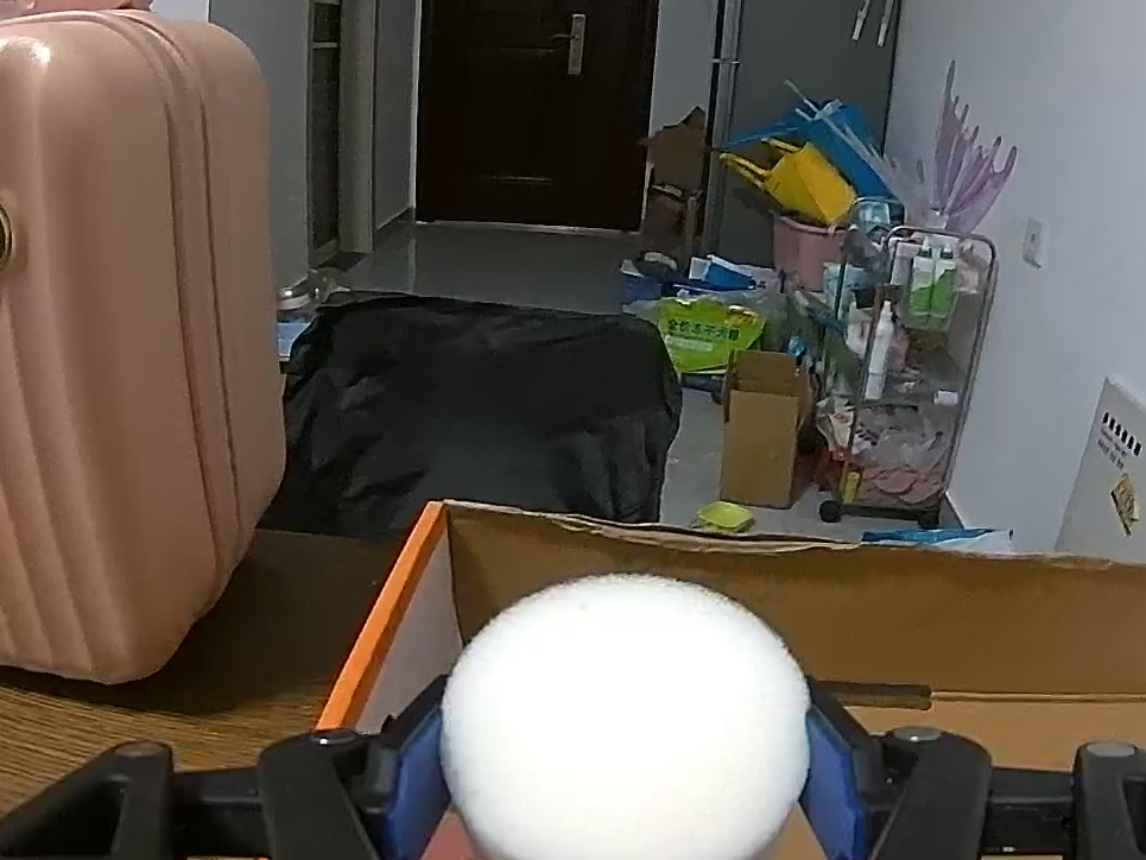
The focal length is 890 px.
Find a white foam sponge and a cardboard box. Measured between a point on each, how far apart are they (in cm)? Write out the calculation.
White foam sponge: pixel (622, 722), depth ≈ 11.7 cm
Cardboard box: pixel (767, 390), depth ≈ 199.2 cm
Offset across the image ≈ 39.4 cm
Depth offset = 199.2 - 11.7 = 187.5 cm
Straight-line distance = sqrt(offset across the image^2 + depth offset^2) = sqrt(39.4^2 + 187.5^2) = 191.6 cm
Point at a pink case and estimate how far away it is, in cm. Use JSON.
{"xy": [36, 465], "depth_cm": 23.2}
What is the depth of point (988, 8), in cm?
172.5
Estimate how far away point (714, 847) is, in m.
0.108
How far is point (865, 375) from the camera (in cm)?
187.0
